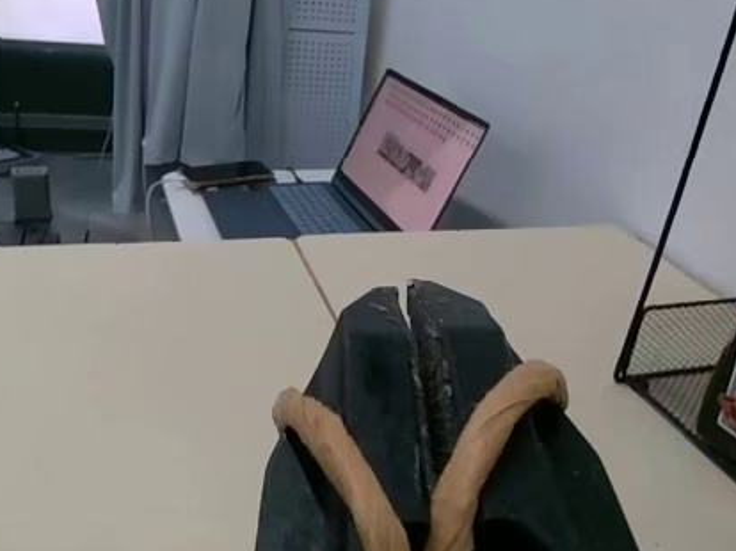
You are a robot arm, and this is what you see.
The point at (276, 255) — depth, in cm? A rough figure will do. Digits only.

70

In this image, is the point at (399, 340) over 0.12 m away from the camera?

no

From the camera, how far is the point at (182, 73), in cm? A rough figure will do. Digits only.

145

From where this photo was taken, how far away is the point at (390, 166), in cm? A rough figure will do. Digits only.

121

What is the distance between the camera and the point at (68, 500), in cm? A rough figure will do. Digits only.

39

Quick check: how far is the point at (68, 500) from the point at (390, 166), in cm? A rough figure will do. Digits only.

90

